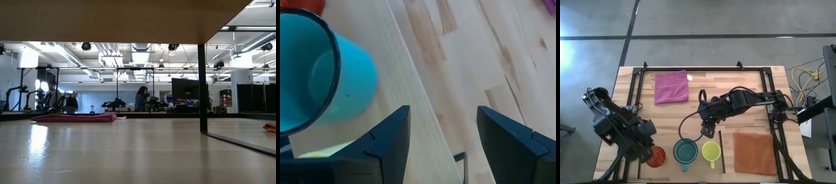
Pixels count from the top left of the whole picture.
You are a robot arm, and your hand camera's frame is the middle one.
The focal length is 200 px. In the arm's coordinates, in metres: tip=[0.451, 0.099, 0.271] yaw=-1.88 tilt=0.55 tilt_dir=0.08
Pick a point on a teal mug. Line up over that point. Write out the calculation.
Teal mug: pixel (293, 74)
Where the gripper would land: (469, 111)
Offset right in the picture ~ -0.189 m
Offset up in the picture ~ 0.040 m
Picture right, in the arm's axes = (cos(yaw), sin(yaw)) = (cos(-1.88), sin(-1.88)) = (-0.304, -0.953)
Picture up, in the arm's axes = (-sin(yaw), cos(yaw)) = (0.953, -0.304)
Move = offset right * picture right + offset up * picture up = -0.189 * (-0.304, -0.953) + 0.040 * (0.953, -0.304) = (0.096, 0.168) m
Goal = tip + move = (0.451, 0.099) + (0.096, 0.168) = (0.547, 0.267) m
Distance to move = sqrt(0.096**2 + 0.168**2) = 0.193 m
Lined up before the move (within 0.02 m)? 0.193 >= 0.02, so no
